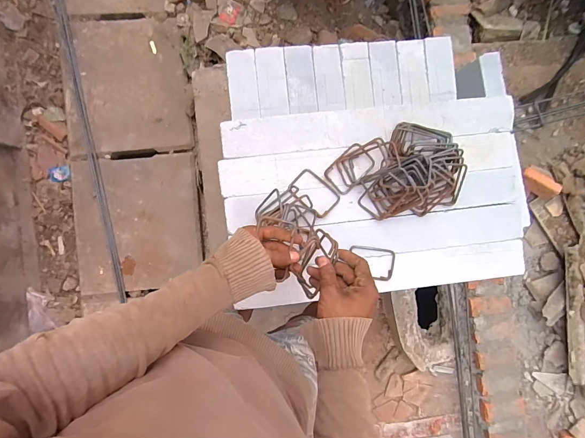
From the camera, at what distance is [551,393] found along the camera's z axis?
130.1cm

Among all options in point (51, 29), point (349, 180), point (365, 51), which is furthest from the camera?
point (51, 29)

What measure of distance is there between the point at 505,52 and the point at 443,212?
102.4 centimetres

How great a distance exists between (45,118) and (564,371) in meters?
2.327

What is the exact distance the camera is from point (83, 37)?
1.415 metres

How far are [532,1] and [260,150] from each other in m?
1.404

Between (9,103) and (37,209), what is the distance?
432 millimetres

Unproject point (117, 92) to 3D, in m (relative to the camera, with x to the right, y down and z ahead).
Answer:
(-0.737, -0.535, 1.440)

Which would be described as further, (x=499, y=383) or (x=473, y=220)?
(x=499, y=383)

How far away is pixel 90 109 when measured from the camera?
142.3cm

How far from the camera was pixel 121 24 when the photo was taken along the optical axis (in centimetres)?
143.3

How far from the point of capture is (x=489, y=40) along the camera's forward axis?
1.275m

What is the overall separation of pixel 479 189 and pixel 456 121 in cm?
14.6

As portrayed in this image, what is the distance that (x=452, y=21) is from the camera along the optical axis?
1.227m

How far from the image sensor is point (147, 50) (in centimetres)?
144.6

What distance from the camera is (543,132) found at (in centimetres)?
127.8

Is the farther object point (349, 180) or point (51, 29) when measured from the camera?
point (51, 29)

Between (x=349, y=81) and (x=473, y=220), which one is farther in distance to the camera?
(x=349, y=81)

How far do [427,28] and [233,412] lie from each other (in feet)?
4.678

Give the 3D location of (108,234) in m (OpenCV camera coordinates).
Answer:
(-0.768, 0.062, 1.445)

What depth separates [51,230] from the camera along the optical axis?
4.800ft

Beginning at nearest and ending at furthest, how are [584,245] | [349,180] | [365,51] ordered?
[349,180] < [365,51] < [584,245]

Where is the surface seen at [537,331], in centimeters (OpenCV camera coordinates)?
(97.8, 44.7, 129.1)
